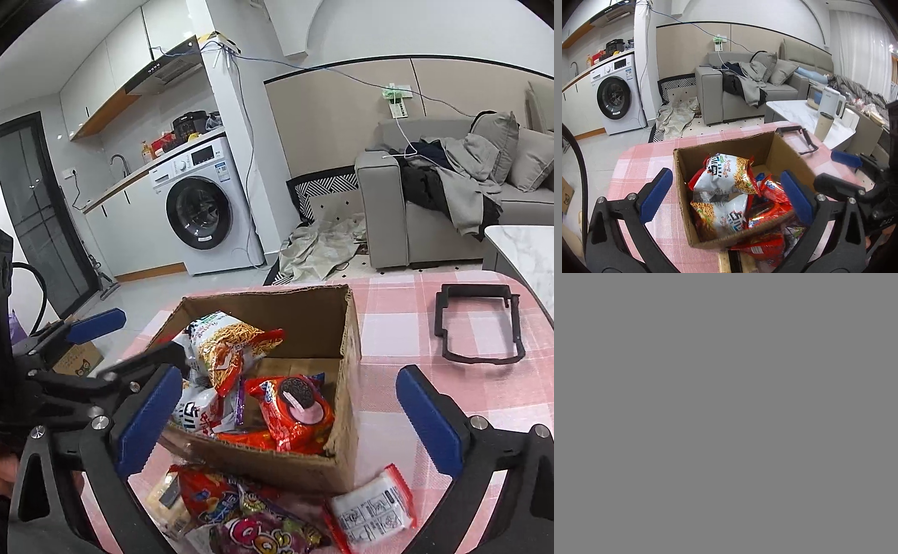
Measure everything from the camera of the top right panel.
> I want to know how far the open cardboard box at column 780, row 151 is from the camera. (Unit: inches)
9
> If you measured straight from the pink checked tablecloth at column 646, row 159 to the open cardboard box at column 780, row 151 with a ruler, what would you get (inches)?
14
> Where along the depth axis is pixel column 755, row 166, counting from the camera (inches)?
12
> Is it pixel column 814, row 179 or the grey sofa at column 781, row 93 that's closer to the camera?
pixel column 814, row 179
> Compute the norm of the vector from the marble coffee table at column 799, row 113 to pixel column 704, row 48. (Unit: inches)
56
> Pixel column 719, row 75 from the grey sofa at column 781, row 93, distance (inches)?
28
